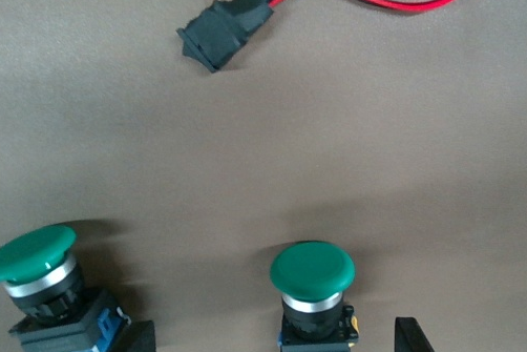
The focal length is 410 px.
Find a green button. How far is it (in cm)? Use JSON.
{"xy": [312, 270], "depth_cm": 18.2}
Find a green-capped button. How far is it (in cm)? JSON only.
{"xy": [29, 256], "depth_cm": 17.7}
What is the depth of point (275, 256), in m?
0.206
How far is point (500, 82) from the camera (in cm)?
17.7
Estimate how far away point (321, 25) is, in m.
0.170
